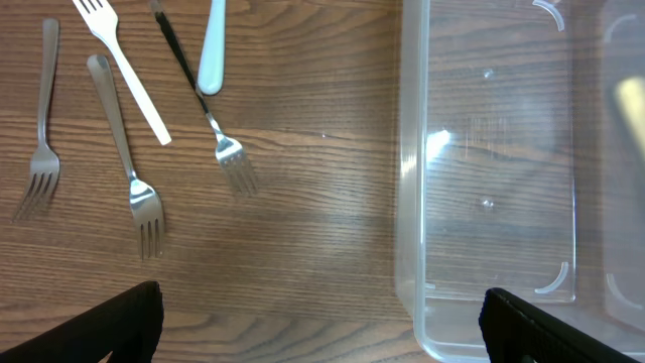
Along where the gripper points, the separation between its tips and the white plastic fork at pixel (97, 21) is 25.7 cm.
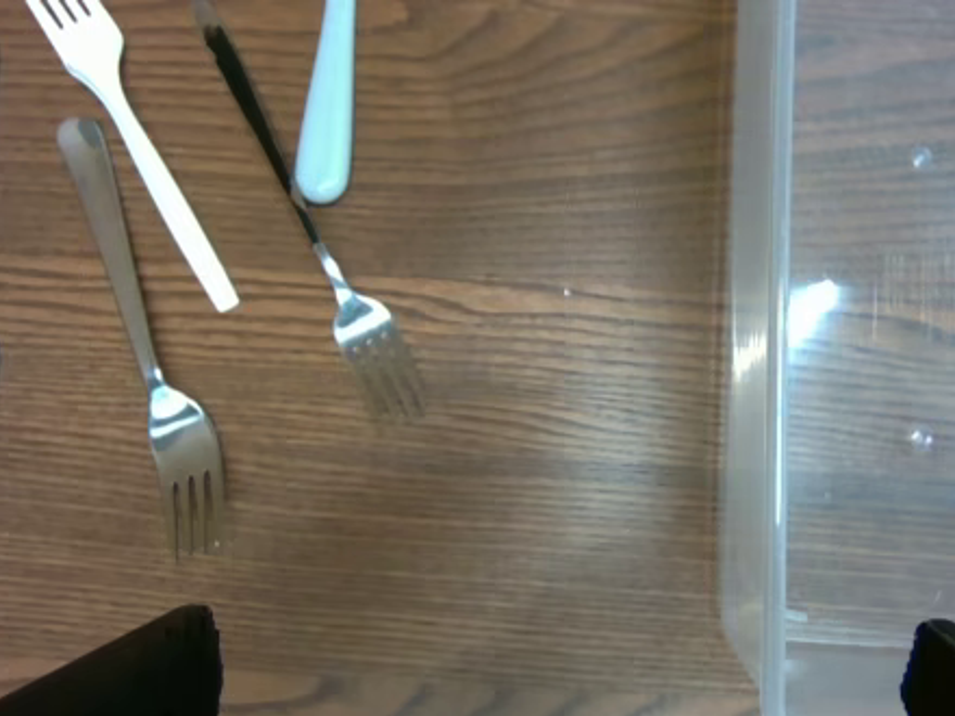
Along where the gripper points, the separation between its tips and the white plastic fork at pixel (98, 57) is 25.5 cm.
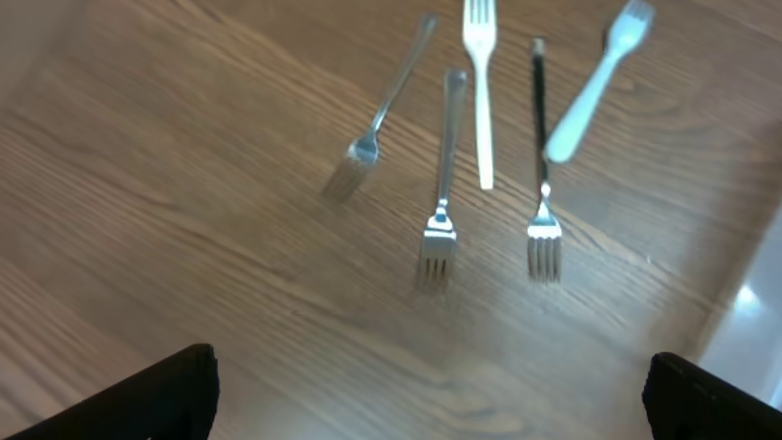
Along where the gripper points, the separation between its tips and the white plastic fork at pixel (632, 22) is 32.6 cm.
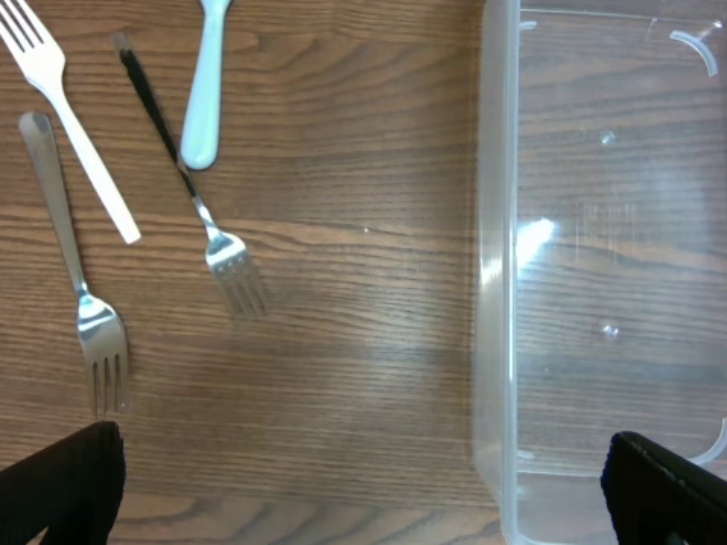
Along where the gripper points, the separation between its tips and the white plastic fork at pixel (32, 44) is 26.6 cm.
